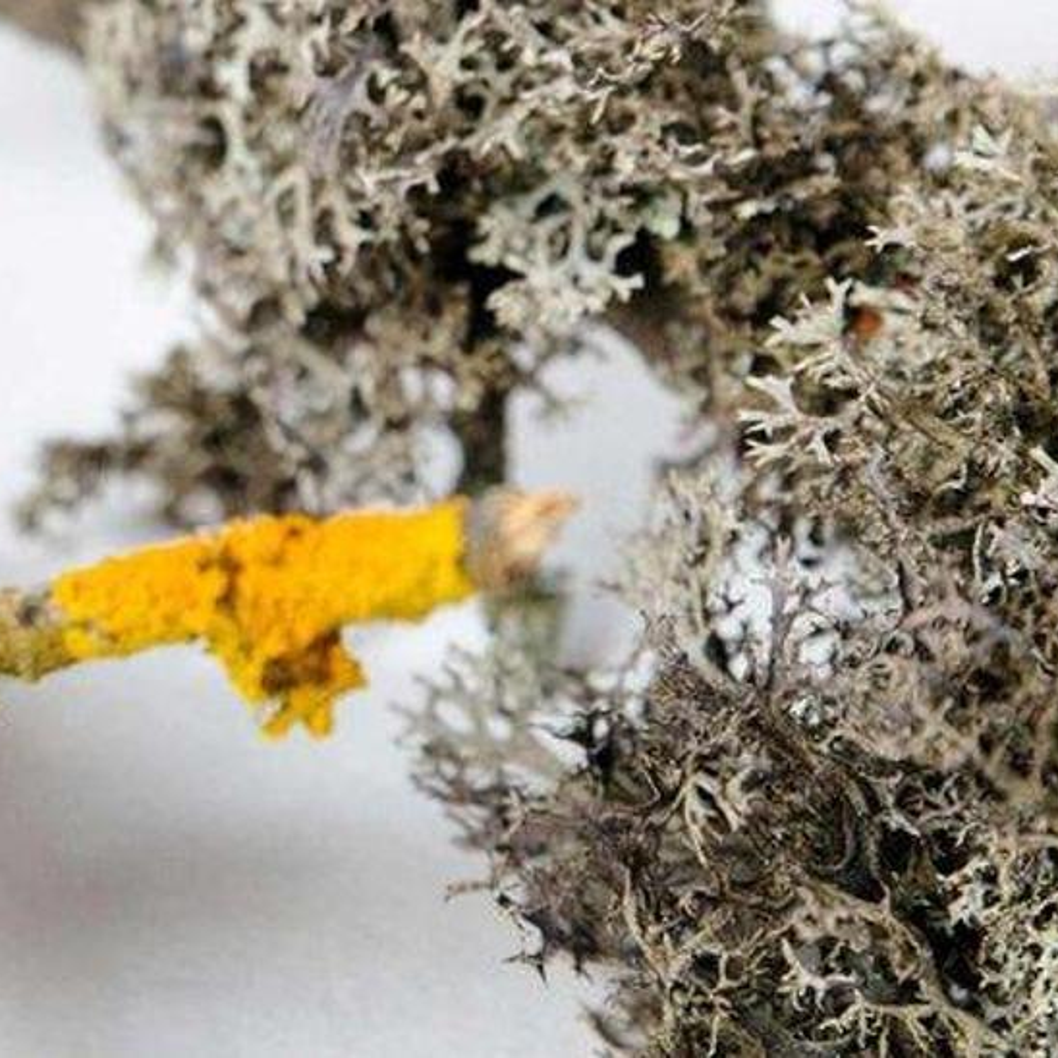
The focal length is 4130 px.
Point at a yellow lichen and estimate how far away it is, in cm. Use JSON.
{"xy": [273, 599], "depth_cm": 27.6}
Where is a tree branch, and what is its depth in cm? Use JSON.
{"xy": [45, 638], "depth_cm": 28.1}
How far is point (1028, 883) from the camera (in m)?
0.28
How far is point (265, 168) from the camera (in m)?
0.34
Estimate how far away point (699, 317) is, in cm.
32.8
